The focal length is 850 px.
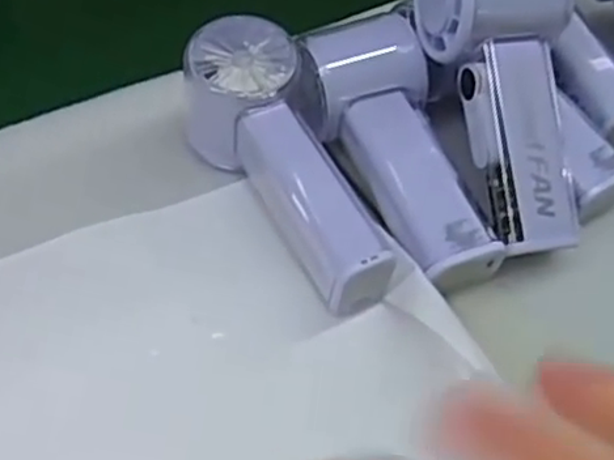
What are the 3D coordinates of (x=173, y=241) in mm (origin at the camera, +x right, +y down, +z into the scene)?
(-64, 5, 405)

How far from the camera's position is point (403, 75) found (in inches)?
17.20

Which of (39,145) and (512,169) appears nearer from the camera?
(512,169)

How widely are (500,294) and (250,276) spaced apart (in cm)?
12.1

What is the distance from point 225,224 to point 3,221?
0.11 meters

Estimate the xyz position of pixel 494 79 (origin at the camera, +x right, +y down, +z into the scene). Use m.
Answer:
(0.088, -0.071, 0.405)

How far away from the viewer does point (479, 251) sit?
386 millimetres

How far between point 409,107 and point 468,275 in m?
0.09

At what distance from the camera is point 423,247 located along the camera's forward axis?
1.271 ft

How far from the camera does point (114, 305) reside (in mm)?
390

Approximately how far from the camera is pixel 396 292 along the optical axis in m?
0.39

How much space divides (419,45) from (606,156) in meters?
0.11

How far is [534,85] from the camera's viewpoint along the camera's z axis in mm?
409

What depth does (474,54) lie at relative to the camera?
40.6 centimetres

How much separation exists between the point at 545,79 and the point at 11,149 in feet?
0.89

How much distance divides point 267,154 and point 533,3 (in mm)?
143

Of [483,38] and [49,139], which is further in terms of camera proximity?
[49,139]

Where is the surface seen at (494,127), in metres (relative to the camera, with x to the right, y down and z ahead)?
(0.088, -0.048, 0.403)

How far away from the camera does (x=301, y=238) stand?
1.347ft

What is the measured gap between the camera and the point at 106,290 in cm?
39.0

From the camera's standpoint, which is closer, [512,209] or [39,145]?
[512,209]
